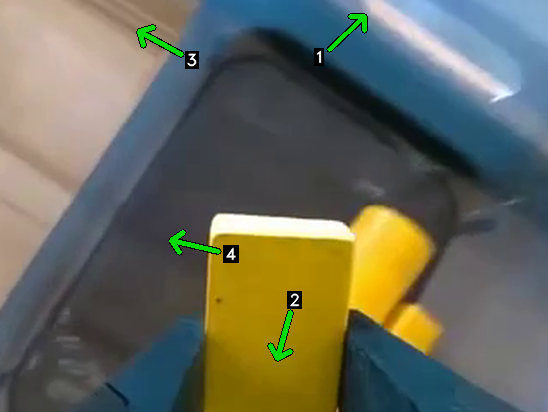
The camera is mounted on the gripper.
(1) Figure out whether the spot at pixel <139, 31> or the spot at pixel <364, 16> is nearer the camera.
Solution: the spot at pixel <364, 16>
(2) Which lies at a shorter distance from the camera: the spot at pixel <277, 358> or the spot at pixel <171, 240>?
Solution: the spot at pixel <277, 358>
